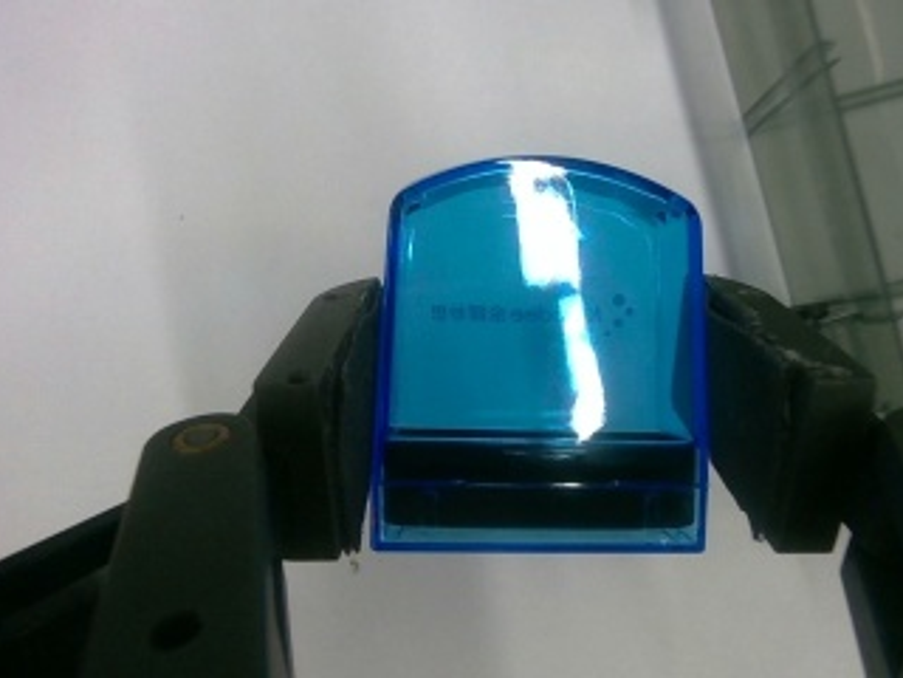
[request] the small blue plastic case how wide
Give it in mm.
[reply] Approx. 45 mm.
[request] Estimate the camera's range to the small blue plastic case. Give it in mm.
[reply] Approx. 85 mm.
